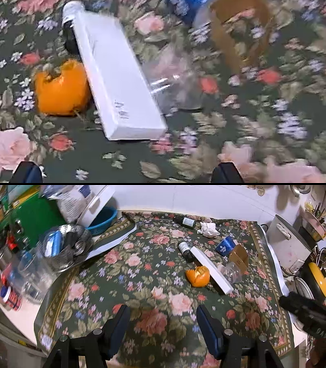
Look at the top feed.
What's the minimum gripper opening that fits around the peel at (62, 87)?
A) 0.135 m
B) 0.033 m
C) 0.084 m
D) 0.052 m
D) 0.052 m
